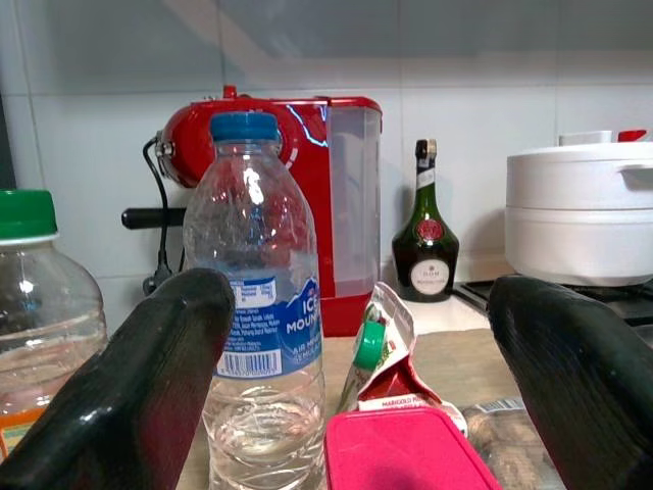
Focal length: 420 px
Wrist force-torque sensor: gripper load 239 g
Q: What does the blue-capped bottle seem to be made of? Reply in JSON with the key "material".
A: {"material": "clear plastic"}
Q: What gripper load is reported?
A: The reported gripper load is 239 g.
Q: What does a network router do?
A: Forwards data between networks
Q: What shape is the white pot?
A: The white pot is round, like a short cylinder.
Q: Work out how far the spot at pixel x=587, y=405 is from the camera's viewpoint. Measure in cm. Answer in JSON.
A: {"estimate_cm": 6.6}
Q: Distance from camera: which is greater, the green cap near x=369, y=345 or the pink-lidded box near x=402, y=450? Answer in JSON.
A: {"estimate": "green cap"}
Q: I want to know how far the spot at pixel x=293, y=268 is from the camera. Measure in cm. Answer in JSON.
A: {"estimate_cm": 17.5}
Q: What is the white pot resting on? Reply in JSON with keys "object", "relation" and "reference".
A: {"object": "white pot", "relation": "on", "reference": "stove"}
